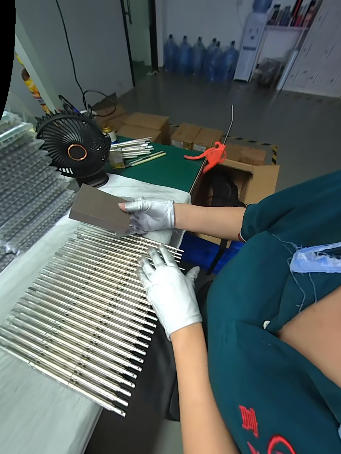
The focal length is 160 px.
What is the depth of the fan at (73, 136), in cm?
41.0
